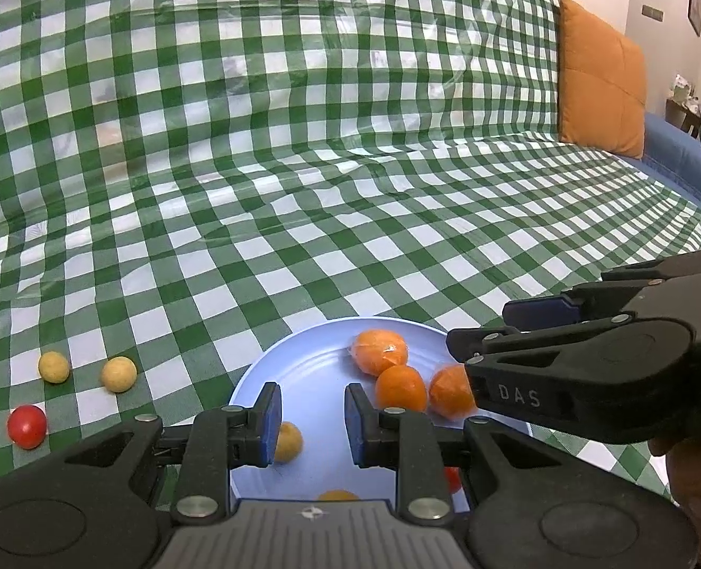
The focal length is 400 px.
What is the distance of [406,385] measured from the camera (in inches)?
9.68

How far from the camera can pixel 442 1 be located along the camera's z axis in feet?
1.95

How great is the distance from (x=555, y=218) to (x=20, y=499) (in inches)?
25.41

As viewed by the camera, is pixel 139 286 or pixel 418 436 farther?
pixel 139 286

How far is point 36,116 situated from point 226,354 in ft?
1.29

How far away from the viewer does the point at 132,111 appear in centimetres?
41.8

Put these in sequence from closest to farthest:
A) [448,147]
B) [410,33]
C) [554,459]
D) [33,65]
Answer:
[554,459], [33,65], [410,33], [448,147]

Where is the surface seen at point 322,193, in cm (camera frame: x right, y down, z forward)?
(-3.4, -11.4, 48.5)

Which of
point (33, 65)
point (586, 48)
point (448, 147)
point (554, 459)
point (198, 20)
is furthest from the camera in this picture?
point (586, 48)

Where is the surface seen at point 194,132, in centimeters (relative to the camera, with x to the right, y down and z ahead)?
(-20.8, -20.9, 47.8)

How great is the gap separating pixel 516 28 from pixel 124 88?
32.62 inches

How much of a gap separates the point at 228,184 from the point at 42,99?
0.28 m

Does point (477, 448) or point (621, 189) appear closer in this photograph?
point (477, 448)

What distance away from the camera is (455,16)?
619mm

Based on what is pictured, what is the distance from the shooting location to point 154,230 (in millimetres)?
402

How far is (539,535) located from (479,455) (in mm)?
32

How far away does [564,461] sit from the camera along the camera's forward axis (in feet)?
0.23

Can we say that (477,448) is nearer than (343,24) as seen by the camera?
Yes

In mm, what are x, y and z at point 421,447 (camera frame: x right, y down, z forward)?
(17, 37, 83)

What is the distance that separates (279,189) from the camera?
48.0 centimetres

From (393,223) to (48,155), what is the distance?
446 mm

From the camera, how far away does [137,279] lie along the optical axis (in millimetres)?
338

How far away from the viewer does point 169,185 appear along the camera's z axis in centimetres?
47.0
